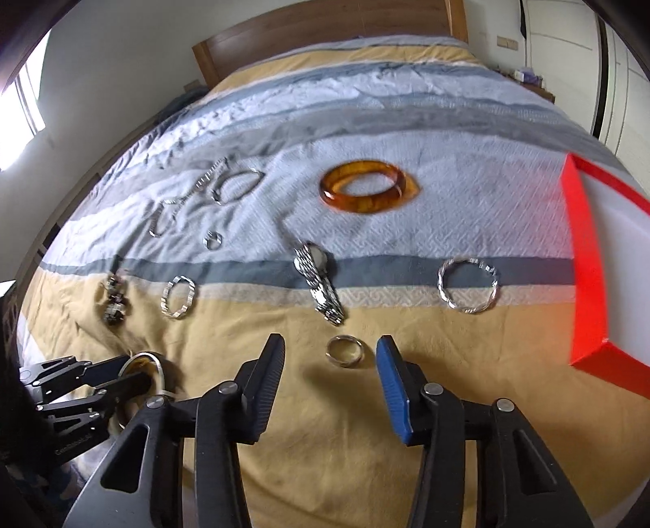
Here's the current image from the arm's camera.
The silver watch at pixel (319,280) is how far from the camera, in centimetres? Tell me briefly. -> The camera sees the silver watch at pixel (319,280) at a depth of 16.4 cm.
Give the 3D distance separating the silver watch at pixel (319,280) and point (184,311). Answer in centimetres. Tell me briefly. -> The straight-line distance between the silver watch at pixel (319,280) and point (184,311) is 11.5 cm.
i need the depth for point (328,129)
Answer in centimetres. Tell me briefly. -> Seen from the camera, point (328,129) lies at a depth of 30.3 cm.
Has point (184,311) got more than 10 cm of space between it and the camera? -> Yes.
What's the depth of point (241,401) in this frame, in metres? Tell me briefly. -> Point (241,401) appears at a camera distance of 0.072 m.
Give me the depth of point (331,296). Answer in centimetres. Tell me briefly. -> The z-distance from the camera to point (331,296) is 15.6 cm.
